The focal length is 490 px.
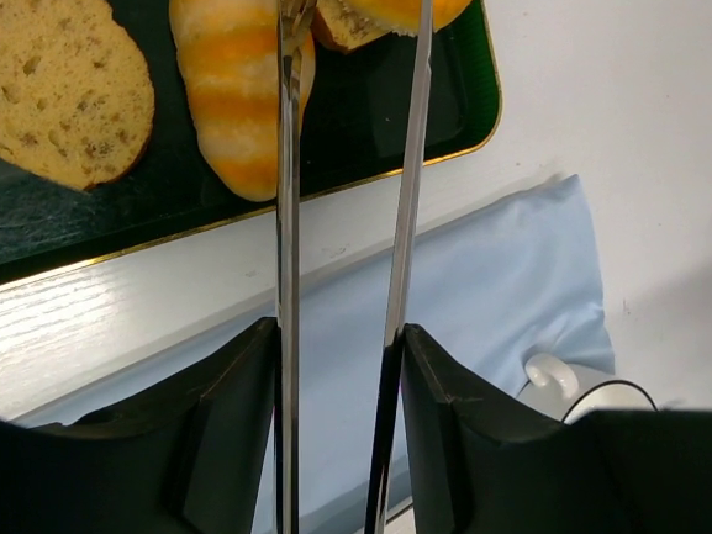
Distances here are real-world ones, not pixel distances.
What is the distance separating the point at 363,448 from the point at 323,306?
0.296ft

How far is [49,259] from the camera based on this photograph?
210 millimetres

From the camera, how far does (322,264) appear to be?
0.27 m

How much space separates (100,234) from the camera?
22.1 centimetres

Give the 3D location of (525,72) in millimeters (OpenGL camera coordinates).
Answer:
(111, 128, -319)

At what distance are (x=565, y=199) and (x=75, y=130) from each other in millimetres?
276

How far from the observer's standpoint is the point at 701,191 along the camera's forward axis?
1.329ft

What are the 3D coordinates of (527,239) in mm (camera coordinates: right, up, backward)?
(110, 17, -309)

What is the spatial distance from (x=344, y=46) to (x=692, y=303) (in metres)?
0.37

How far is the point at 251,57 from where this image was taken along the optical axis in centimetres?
20.8

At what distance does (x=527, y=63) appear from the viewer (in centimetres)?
31.9

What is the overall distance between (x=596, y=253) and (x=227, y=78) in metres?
0.26

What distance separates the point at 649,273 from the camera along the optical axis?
0.39 metres

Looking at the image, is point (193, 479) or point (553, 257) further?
point (553, 257)

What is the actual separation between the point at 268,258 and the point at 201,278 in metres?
0.04

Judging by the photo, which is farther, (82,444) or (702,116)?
(702,116)

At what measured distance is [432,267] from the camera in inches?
11.38

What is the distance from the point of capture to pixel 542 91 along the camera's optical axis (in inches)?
12.85

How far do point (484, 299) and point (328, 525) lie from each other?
0.538 ft

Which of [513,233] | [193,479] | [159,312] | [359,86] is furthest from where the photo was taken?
[513,233]

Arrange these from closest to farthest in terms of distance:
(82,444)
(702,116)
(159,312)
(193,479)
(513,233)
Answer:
(82,444)
(193,479)
(159,312)
(513,233)
(702,116)

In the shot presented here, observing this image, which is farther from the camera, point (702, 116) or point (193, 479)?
point (702, 116)

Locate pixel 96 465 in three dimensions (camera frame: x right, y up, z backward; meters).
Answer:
(-0.026, -0.020, -0.048)
